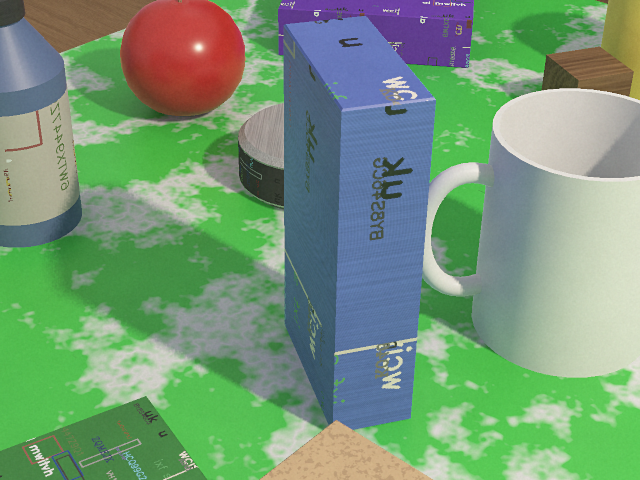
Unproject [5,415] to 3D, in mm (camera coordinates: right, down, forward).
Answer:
(-146, 82, 527)

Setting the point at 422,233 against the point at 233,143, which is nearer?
the point at 422,233

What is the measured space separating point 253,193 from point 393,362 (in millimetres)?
208

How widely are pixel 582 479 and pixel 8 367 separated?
0.277 metres

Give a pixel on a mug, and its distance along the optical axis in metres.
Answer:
(555, 233), 0.513 metres

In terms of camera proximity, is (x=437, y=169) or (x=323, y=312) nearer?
(x=323, y=312)

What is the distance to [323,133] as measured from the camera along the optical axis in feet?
1.495

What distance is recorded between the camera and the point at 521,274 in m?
0.535

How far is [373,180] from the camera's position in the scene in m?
0.448

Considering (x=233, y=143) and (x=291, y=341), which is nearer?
(x=291, y=341)

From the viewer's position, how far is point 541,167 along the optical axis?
1.646ft

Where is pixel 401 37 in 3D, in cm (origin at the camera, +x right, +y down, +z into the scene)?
(6.0, -15.0, 83.8)

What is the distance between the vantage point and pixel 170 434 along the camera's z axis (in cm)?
48.9

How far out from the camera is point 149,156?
2.393ft

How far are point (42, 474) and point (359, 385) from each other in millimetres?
142

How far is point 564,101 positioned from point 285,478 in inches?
10.39

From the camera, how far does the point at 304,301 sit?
0.533 m

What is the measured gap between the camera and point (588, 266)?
0.518 metres
